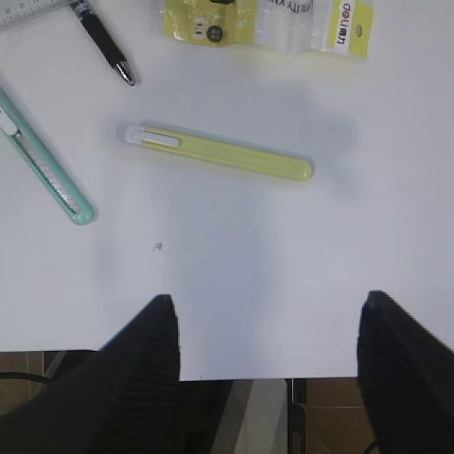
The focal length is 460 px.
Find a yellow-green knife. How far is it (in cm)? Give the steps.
Pixel: (180, 144)
Edges: (126, 132), (312, 173)
Size in pixels = sqrt((312 - 126)**2 + (173 - 132)**2) = 190 px
Real size ~ 12.9 cm
Depth = focal length * real size / size in pixels = 460 * 12.9 / 190 = 31.2 cm
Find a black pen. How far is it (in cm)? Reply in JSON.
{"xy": [107, 43], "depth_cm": 31.7}
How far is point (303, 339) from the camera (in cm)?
32.6
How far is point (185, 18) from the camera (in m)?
0.318
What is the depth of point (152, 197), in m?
0.329
